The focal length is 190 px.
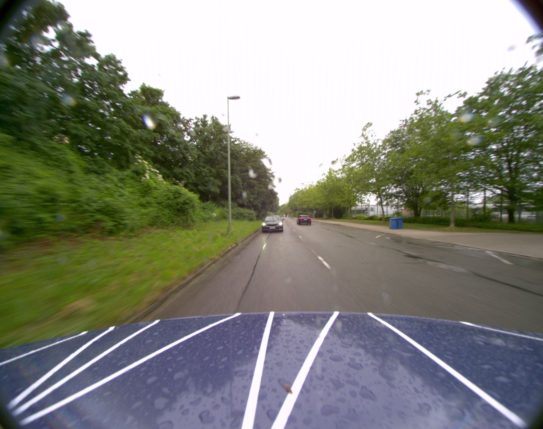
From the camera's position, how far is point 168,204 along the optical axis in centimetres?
1208

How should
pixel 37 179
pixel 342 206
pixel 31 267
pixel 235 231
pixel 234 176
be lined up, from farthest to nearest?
1. pixel 342 206
2. pixel 234 176
3. pixel 235 231
4. pixel 37 179
5. pixel 31 267

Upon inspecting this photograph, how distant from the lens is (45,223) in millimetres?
5823

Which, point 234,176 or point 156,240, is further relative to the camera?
point 234,176

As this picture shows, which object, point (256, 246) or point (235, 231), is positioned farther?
point (235, 231)

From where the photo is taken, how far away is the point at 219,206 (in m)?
27.0

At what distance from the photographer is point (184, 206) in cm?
1240

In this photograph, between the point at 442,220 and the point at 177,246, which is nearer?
the point at 177,246

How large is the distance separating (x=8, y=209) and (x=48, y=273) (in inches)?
94.6

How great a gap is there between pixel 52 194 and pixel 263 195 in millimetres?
31703

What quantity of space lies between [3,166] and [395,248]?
47.4ft

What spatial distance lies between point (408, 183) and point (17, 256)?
25395 millimetres

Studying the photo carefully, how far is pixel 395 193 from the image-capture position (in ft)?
86.8

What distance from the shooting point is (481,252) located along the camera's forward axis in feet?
27.2

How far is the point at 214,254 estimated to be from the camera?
22.7ft

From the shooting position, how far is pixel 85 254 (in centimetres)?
535

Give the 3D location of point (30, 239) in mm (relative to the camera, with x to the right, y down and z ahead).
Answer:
(-6922, 652, 5455)

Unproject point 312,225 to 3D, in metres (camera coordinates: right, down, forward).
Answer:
(5.39, 1.14, 25.59)

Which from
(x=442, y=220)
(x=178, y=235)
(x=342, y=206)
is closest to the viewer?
(x=178, y=235)

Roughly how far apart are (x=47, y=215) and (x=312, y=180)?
206 ft

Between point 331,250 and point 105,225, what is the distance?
30.5ft

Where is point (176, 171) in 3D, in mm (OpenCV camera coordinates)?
(-10364, -4850, 20630)

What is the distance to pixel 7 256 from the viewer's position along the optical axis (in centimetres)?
472
